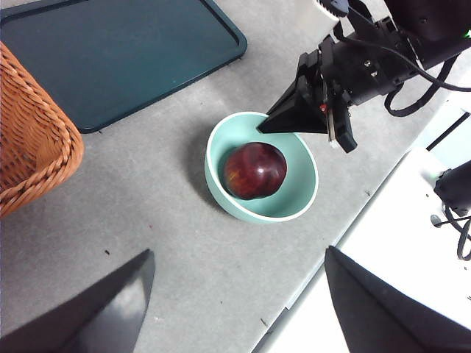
The remaining forward travel before the fingers are even with the wicker basket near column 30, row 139 is 17.3 cm.
The arm's lateral step to align the jaws with the dark green tray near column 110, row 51 is 14.7 cm to the left.
The camera sees the dark green tray at a depth of 37.7 cm.
Depth aside, aligning with the wicker basket needs a move of 17.9 cm to the left and 0.1 cm up.
Measured at the fingertips, my distance to the plum is 20.0 cm.
